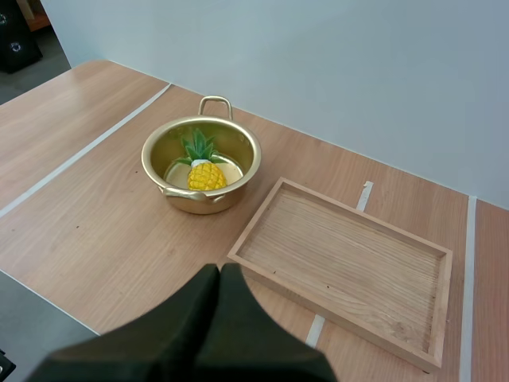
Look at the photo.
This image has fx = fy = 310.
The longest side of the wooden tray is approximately 25.9 cm.
